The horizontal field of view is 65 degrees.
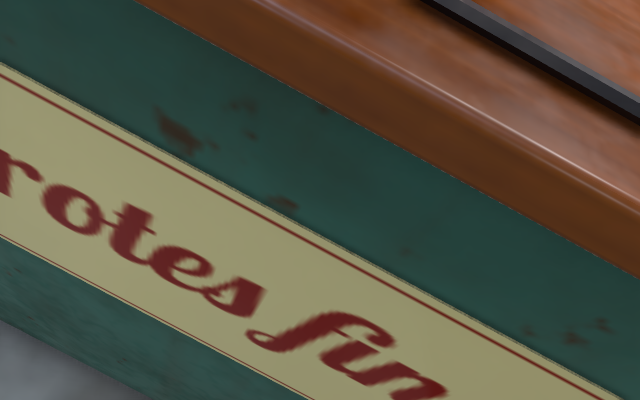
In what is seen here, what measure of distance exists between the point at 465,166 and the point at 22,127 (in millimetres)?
324

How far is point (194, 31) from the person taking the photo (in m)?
0.209

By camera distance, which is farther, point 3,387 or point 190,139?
point 3,387

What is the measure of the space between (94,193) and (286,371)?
0.270 metres

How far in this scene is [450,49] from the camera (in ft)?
0.683

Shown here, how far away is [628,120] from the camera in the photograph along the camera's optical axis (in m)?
0.224

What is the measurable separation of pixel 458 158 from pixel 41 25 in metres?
0.244

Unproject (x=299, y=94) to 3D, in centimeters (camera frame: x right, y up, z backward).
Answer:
(-1.0, 5.3, -25.3)

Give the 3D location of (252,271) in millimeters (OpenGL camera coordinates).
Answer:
(-54, -57, -399)

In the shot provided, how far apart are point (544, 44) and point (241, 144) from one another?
168 mm

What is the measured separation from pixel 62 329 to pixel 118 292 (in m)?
0.291

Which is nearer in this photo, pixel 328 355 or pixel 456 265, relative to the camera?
pixel 456 265

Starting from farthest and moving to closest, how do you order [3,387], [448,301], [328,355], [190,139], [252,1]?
[3,387], [328,355], [448,301], [190,139], [252,1]

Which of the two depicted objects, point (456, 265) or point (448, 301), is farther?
point (448, 301)

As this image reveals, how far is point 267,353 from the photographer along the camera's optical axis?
51.5 cm

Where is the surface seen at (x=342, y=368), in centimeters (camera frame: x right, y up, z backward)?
(2.1, -15.9, -47.3)

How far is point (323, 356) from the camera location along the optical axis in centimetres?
46.9

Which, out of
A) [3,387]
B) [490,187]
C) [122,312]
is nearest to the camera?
[490,187]

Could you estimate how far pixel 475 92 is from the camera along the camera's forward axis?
19.8cm

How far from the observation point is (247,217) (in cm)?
34.6

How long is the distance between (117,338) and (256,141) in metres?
0.515

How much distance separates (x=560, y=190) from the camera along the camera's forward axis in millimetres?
199

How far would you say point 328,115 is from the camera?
0.256 m
